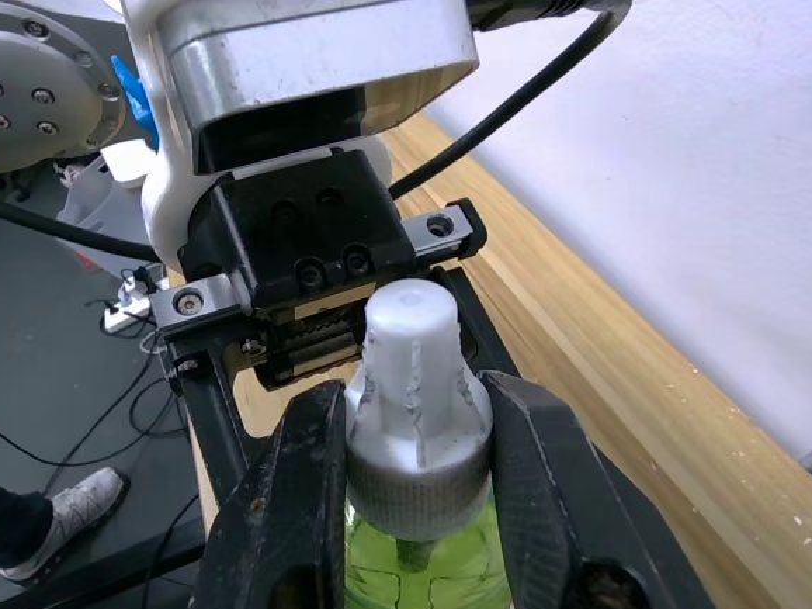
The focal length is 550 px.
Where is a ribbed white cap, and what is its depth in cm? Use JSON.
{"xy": [408, 372], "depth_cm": 8.1}
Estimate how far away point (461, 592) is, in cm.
10.1
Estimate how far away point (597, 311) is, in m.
0.370
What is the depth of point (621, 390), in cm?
32.8
